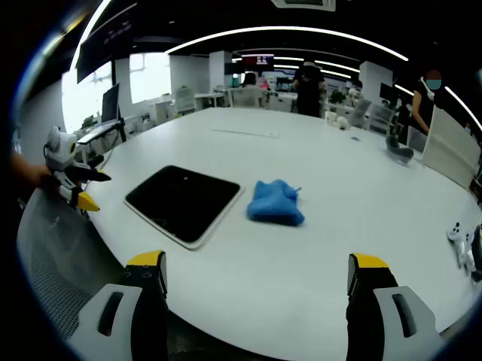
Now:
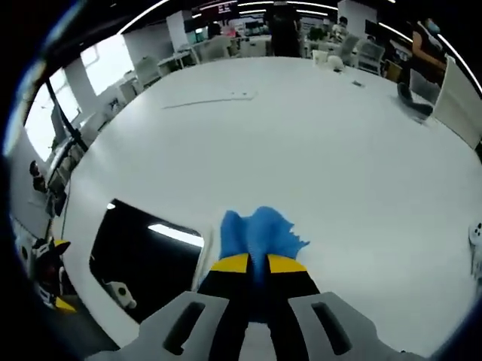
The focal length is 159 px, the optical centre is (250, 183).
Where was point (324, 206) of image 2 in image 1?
[311, 187]
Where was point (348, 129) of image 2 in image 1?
[336, 160]
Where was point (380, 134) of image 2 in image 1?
[360, 166]
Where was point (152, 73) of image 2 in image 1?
[188, 103]
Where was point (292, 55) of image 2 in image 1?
[312, 115]
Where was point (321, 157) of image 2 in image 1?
[314, 169]
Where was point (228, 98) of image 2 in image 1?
[260, 134]
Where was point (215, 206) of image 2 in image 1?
[248, 178]
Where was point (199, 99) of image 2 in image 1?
[239, 130]
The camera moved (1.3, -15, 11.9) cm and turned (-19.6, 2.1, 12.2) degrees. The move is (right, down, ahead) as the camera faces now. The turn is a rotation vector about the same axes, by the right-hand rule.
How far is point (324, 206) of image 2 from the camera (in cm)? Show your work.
In image 1: (311, 187)
Lens distortion: too large to triangulate
Depth by eye ≈ 17.9 cm
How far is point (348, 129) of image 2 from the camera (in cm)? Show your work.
In image 1: (336, 160)
Lens distortion: too large to triangulate
Depth by eye ≈ 25.6 cm
